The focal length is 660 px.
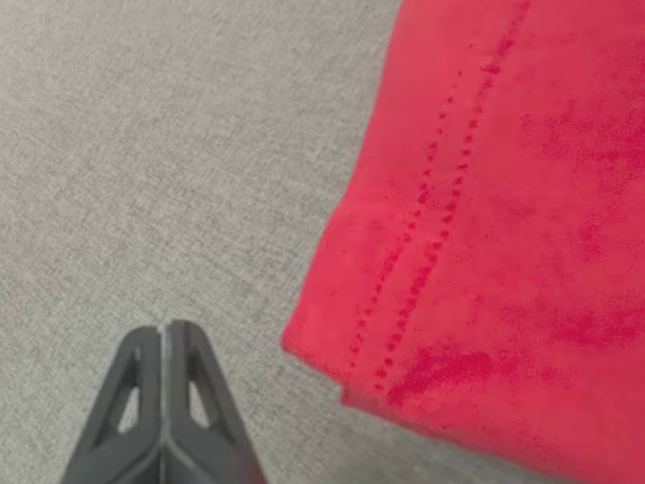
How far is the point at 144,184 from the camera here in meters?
0.209

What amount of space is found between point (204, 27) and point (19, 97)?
0.315 ft

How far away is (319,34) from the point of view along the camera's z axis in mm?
208

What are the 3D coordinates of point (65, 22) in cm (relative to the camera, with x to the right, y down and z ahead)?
(-11.3, -10.0, 28.0)

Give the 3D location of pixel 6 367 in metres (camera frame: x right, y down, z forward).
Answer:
(-0.102, 0.042, 0.203)

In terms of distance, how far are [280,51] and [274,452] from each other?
0.122m

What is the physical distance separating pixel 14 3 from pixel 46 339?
0.681ft

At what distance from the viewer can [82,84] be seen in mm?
249

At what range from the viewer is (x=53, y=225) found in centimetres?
21.9

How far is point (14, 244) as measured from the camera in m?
0.226

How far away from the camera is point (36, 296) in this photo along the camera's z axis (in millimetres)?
209

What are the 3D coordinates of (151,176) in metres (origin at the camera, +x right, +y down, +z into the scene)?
(-0.054, -0.021, 0.208)

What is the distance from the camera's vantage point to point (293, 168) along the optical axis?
0.186 m

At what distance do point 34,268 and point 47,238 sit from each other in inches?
0.45

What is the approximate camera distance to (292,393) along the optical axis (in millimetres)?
157

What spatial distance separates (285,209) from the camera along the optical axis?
0.181 metres
